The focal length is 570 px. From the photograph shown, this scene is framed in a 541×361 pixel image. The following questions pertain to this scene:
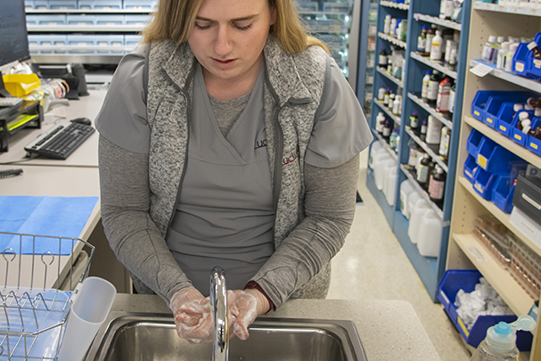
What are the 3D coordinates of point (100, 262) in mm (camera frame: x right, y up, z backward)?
(-752, -361, -2497)

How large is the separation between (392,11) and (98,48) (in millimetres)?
2708

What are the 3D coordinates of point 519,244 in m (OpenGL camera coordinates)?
(1.16, -0.29, -2.86)

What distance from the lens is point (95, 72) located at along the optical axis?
5391 millimetres

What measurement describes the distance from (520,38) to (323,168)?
6.09ft

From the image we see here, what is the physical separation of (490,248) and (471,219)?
24cm

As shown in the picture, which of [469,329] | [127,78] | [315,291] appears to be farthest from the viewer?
[469,329]

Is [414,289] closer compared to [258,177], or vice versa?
[258,177]

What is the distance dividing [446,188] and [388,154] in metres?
1.55

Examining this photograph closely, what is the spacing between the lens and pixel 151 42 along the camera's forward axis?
4.35ft

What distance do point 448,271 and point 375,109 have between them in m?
2.31

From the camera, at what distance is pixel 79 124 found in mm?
3128

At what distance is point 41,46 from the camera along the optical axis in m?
5.27

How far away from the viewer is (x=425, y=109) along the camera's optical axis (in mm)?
3711

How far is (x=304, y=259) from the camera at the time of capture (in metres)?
1.30

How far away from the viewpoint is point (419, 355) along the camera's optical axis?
1.22m

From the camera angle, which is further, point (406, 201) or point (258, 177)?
point (406, 201)

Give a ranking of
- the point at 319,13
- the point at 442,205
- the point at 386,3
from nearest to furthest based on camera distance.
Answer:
the point at 442,205 < the point at 386,3 < the point at 319,13

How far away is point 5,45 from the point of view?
124 inches

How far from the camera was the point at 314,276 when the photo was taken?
4.60 feet

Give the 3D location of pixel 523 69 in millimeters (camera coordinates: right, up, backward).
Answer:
(1027, 459, -2412)

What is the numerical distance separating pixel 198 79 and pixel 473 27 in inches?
78.7

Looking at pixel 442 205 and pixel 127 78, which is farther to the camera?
pixel 442 205
